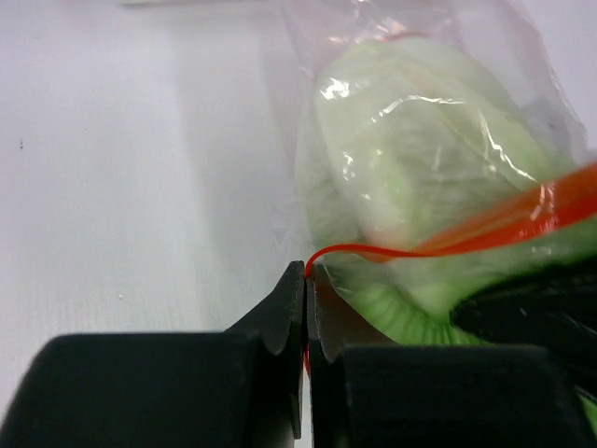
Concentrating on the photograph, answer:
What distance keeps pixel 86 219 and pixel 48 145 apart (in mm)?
56

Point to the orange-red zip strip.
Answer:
[522,217]

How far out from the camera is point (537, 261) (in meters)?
0.141

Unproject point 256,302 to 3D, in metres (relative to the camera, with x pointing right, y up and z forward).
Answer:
(-0.029, -0.048, 0.224)

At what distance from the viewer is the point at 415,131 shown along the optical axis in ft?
0.738

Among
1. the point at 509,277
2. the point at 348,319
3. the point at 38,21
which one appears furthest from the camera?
the point at 38,21

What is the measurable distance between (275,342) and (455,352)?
0.043 metres

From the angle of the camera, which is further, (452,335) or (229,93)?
(229,93)

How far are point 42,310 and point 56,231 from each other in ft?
0.154

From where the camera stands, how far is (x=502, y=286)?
151 millimetres

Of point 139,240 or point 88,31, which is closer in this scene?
point 139,240

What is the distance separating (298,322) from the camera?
88 mm

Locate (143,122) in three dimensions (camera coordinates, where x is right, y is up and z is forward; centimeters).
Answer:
(-10.6, 6.7, 23.9)

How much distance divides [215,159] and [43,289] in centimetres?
12.8

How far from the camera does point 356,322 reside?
0.287 feet

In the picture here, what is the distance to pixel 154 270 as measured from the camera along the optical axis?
22.1cm

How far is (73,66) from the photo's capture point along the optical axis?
241mm

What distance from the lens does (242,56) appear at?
0.845ft
